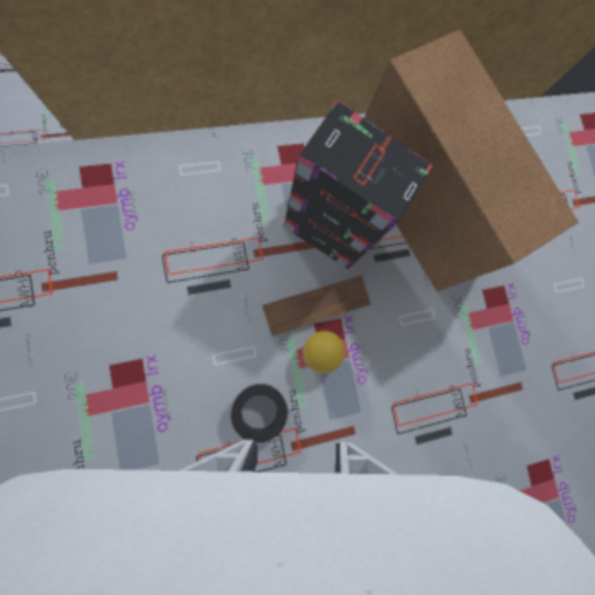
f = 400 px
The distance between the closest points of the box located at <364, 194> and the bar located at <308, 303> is 10 millimetres.
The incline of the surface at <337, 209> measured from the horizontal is 90°.
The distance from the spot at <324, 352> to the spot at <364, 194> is 153 millimetres.
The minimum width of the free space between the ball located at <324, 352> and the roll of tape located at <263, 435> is 35 millimetres.
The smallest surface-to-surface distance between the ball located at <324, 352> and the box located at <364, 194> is 70 millimetres.
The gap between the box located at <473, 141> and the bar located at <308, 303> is 66 millimetres.
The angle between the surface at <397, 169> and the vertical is 90°.
